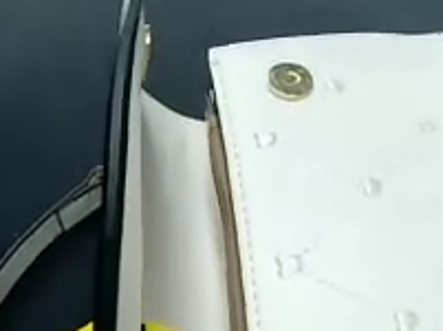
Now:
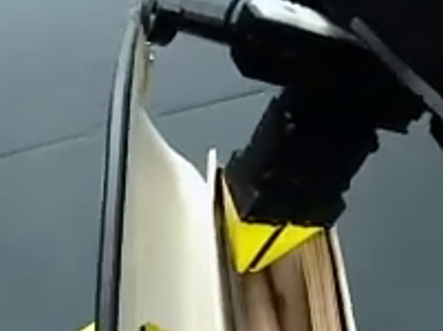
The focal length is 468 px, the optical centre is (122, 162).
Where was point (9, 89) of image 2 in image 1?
out of view
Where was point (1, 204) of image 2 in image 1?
out of view
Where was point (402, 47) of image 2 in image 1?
moved
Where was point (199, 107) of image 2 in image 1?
out of view
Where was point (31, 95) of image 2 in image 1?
out of view
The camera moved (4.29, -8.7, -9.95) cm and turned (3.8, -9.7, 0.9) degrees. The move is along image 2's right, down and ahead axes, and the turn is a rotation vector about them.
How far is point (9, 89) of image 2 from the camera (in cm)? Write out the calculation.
Same point in image 1: out of view, so can't triangulate
Depth ≈ 56.5 cm
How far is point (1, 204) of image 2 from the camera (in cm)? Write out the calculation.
Same point in image 1: out of view, so can't triangulate
Depth ≈ 43.3 cm
